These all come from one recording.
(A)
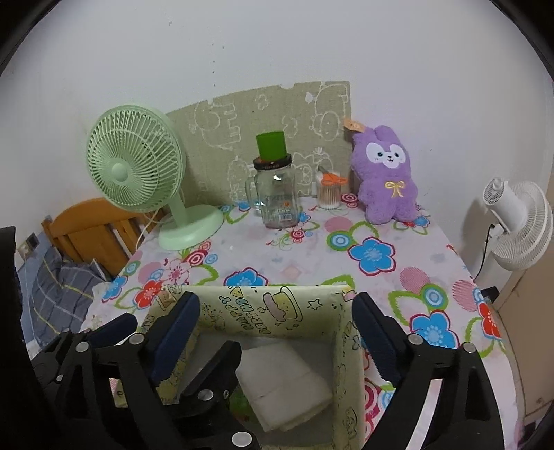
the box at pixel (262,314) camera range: 201 millimetres
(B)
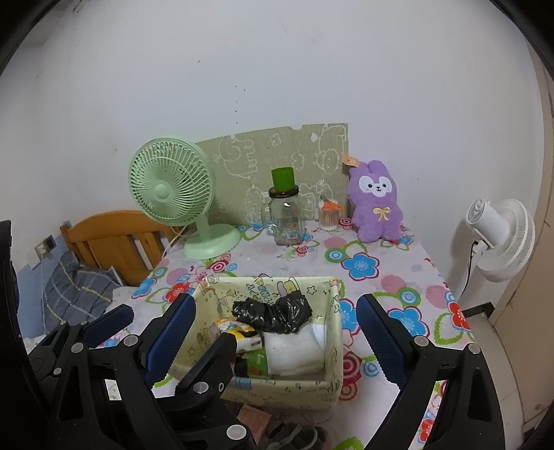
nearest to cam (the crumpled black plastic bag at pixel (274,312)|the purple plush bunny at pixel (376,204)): the crumpled black plastic bag
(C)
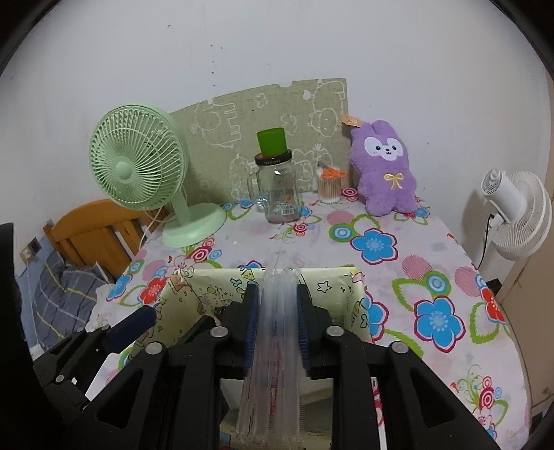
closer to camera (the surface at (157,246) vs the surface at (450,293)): the surface at (450,293)
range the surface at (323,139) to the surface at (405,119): 227 millimetres
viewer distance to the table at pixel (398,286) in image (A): 269 millimetres
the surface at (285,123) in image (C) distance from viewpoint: 448 millimetres
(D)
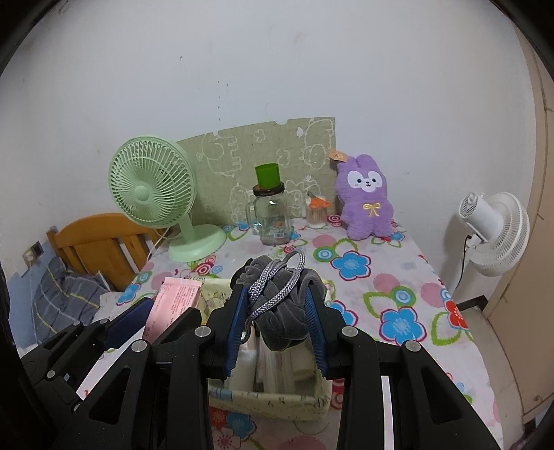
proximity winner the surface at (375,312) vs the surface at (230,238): the surface at (375,312)
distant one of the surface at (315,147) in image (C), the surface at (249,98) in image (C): the surface at (315,147) in image (C)
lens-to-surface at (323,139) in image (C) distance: 462 millimetres
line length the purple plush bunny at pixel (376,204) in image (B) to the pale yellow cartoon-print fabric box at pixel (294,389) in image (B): 443 millimetres
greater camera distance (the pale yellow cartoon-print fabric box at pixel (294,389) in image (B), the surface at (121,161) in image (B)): the surface at (121,161) in image (B)
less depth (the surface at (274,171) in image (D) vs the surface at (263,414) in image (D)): the surface at (263,414) in image (D)
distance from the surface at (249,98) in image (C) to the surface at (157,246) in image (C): 412 millimetres
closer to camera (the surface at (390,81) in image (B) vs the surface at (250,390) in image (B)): the surface at (250,390) in image (B)
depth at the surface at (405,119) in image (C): 399 millimetres
